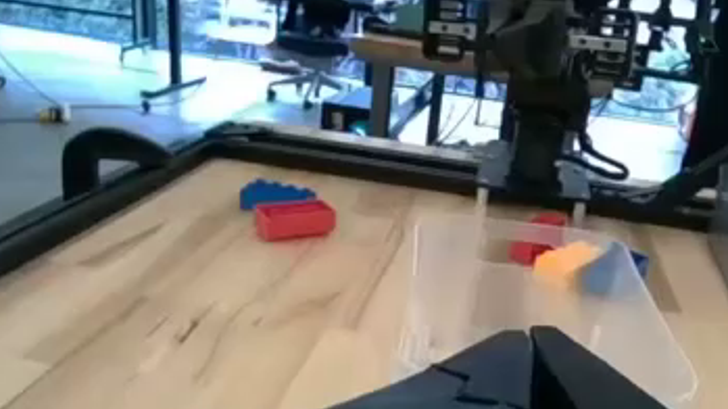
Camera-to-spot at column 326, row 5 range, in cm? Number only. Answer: 390.9
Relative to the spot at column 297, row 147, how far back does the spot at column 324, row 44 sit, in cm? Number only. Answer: 321.0
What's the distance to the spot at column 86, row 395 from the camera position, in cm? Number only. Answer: 38.6
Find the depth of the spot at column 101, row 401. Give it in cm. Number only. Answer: 38.3
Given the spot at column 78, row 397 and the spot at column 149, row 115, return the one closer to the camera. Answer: spot at column 78, row 397
